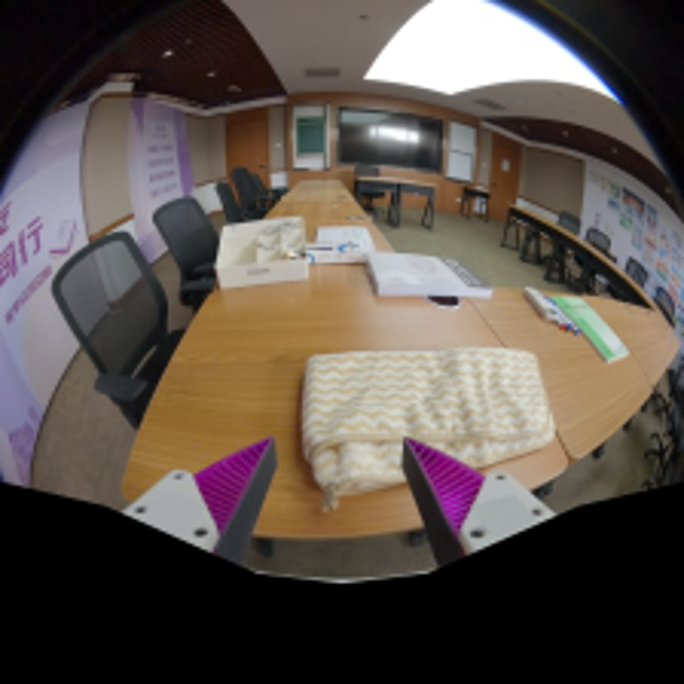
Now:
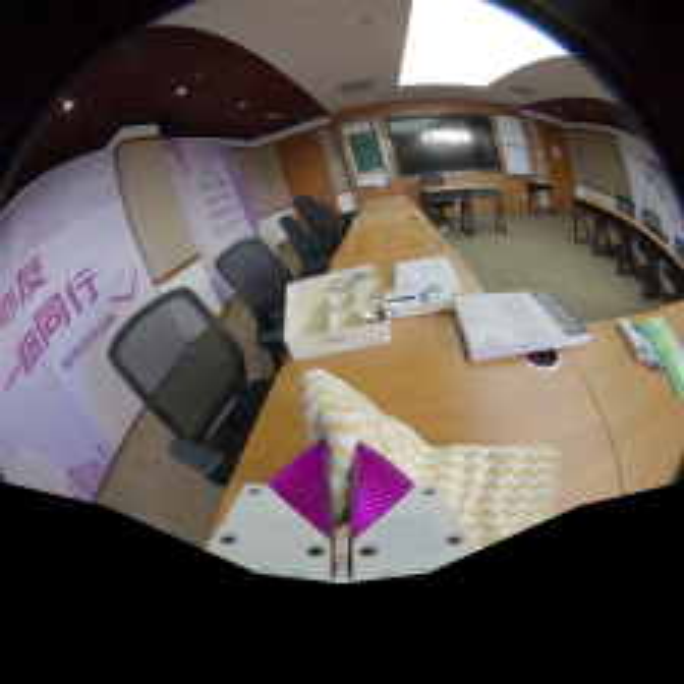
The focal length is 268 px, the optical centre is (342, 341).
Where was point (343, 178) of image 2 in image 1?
[281, 157]
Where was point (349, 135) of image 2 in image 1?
[299, 118]
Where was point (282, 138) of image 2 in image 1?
[234, 111]
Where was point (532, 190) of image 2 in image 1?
[468, 196]
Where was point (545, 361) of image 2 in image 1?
[446, 303]
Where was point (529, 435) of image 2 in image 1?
[430, 348]
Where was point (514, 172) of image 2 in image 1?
[453, 176]
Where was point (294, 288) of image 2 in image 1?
[229, 229]
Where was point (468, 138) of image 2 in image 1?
[416, 139]
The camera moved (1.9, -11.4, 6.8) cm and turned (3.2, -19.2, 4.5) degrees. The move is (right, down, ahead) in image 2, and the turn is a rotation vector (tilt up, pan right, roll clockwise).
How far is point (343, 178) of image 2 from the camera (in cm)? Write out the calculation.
In image 1: (281, 157)
Lens distortion: too large to triangulate
Depth ≈ 485.6 cm
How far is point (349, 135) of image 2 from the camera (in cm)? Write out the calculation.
In image 1: (299, 118)
Lens distortion: too large to triangulate
Depth ≈ 420.7 cm
